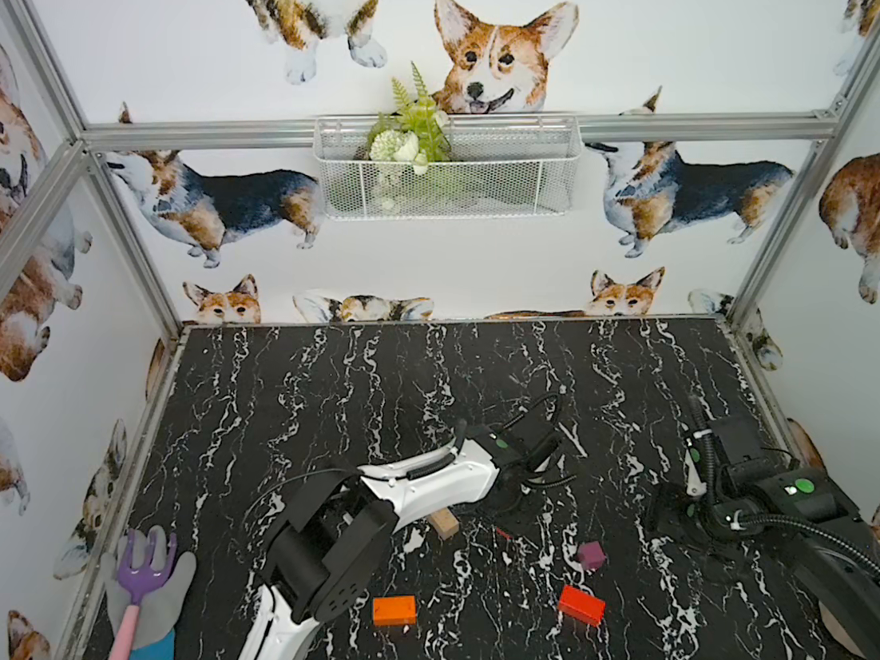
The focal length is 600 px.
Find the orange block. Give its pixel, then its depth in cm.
(389, 611), 85.1 cm
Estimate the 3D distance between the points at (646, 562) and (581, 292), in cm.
56.6
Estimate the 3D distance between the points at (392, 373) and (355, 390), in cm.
8.1
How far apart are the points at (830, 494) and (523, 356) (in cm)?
69.0
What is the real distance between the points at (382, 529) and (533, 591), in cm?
45.5
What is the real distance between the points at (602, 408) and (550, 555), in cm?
31.2
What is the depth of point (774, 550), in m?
0.543
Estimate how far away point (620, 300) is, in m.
1.257
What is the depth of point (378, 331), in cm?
123.2
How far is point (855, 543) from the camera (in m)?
0.499
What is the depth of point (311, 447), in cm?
104.9
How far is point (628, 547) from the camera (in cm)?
92.9
